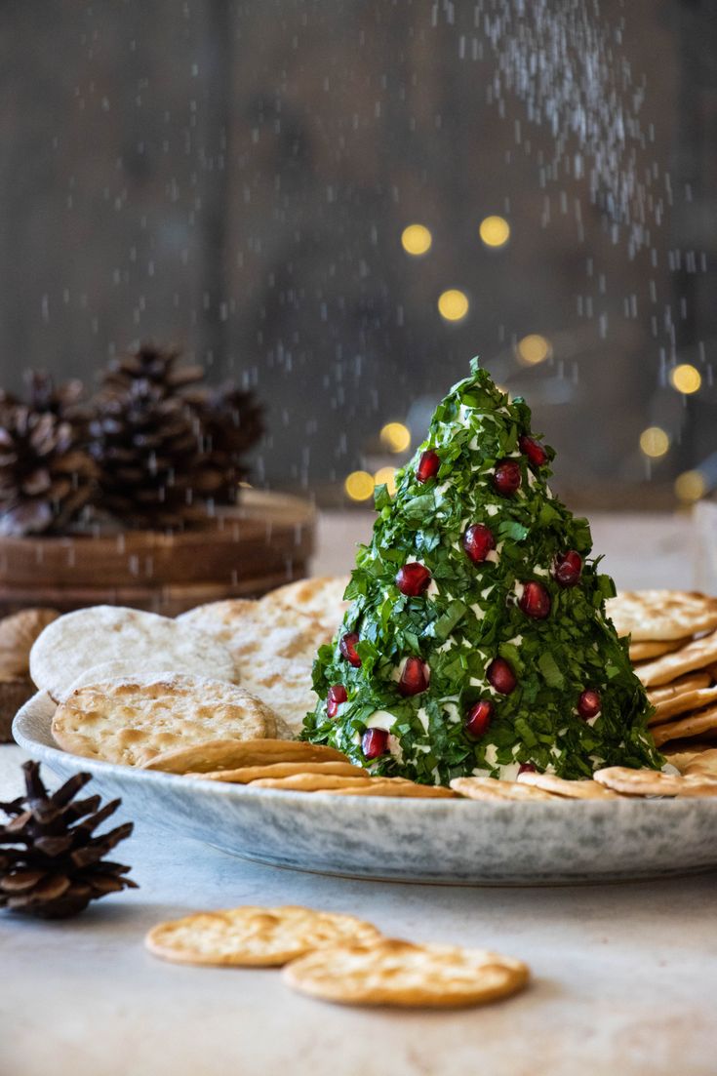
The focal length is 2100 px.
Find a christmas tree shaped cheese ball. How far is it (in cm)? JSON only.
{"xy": [478, 617], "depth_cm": 61.4}
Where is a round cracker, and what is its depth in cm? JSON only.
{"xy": [407, 975], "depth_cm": 49.8}
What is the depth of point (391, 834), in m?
0.545
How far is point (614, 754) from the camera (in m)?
0.619
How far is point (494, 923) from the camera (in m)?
0.558
